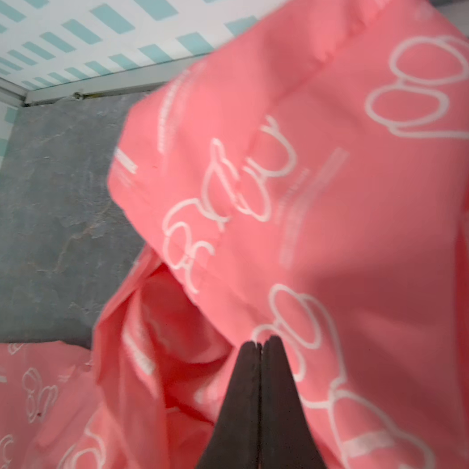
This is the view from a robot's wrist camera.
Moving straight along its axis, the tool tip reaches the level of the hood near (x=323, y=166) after 0.036 m.
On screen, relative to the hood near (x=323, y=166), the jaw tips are lower.
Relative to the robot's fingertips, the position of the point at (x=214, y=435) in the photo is lower.
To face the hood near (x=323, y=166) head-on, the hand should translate 0.022 m right and 0.050 m up.
